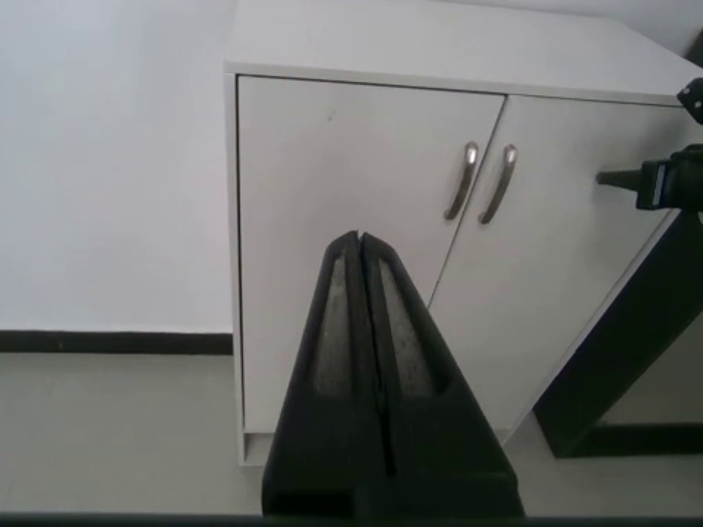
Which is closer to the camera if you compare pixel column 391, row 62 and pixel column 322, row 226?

pixel column 391, row 62

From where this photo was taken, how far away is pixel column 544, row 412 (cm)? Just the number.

98.2

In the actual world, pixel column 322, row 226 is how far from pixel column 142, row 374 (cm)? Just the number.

65.7

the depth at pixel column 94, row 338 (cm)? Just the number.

92.7

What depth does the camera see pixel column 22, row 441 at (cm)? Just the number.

81.3

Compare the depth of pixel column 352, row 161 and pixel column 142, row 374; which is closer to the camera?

pixel column 352, row 161

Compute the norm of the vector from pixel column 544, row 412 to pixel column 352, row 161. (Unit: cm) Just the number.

77.7

